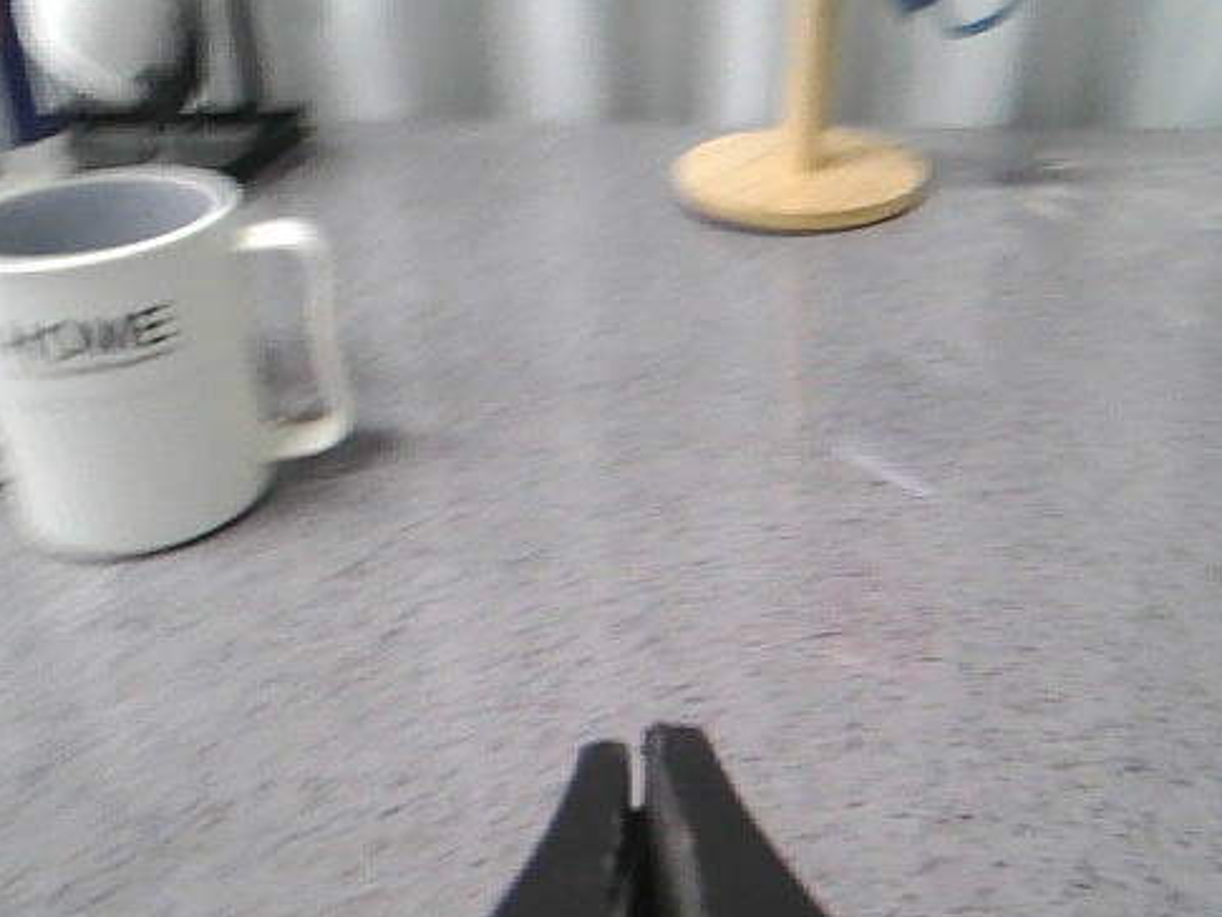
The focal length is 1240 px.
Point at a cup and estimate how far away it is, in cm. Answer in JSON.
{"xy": [112, 361], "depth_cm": 34.6}
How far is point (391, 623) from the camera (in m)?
0.35
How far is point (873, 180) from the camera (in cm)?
62.8
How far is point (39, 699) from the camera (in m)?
0.33
